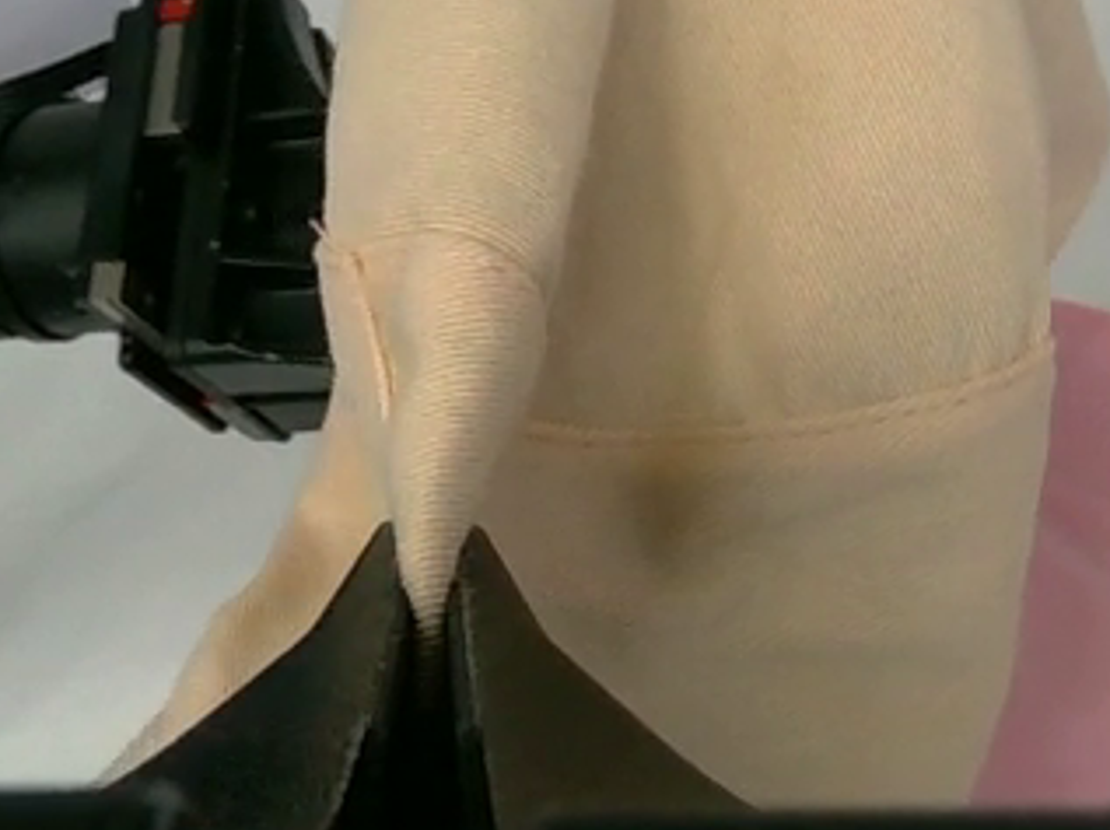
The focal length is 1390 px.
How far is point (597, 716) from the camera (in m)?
0.094
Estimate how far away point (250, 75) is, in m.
0.325
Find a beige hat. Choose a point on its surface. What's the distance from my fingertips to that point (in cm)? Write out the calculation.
Where the fingertips would meet: pixel (422, 524), depth ≈ 14.9 cm
Beige hat: pixel (726, 113), depth ≈ 17.5 cm
Ahead = object depth − fingertip depth = 17.5 − 14.9 = 2.6 cm
Right of the fingertips ≈ 3.8 cm
Down from the fingertips ≈ -4.9 cm
Straight-line distance = √(ahead² + right² + down²) = √(2.6² + 3.8² + (-4.9)²) = 6.7 cm
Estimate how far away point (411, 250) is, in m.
0.151
